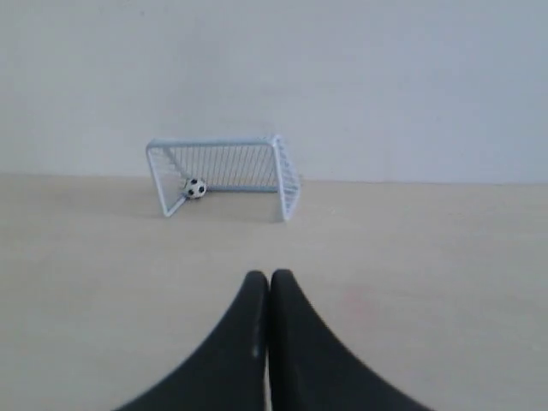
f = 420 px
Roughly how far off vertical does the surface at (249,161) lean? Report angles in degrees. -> 1 degree
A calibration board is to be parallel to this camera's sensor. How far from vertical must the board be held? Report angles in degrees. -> 30 degrees
